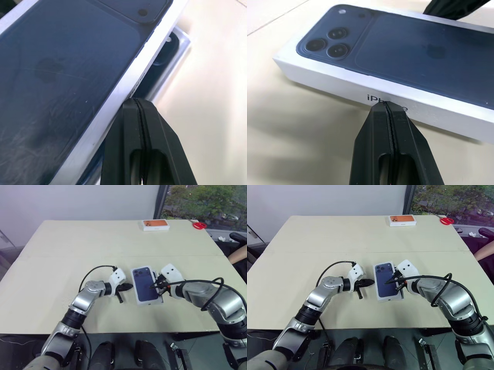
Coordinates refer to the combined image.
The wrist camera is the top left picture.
Am I right that the surface at (143,63) is closer to the camera than the shallow white cardboard box located at (181,43), or not? -> yes
Would the surface at (93,129) be more than 0.04 m from the camera in this shot? -> yes
How far off is the surface at (175,146) from whoever took this picture? -> 0.061 m
